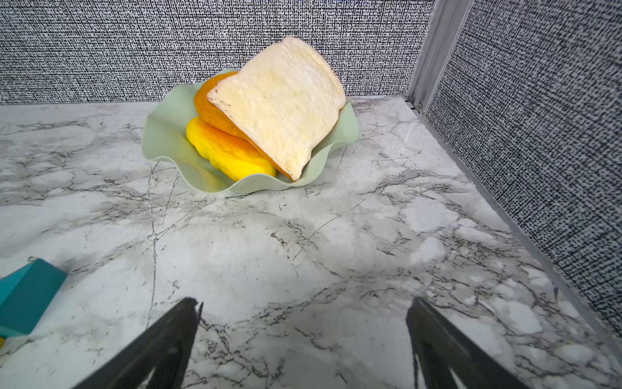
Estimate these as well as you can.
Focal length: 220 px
1. Relative to the fingertips, is the pale green bowl @ <161, 135> or the bread slice @ <282, 101> nearer?
the bread slice
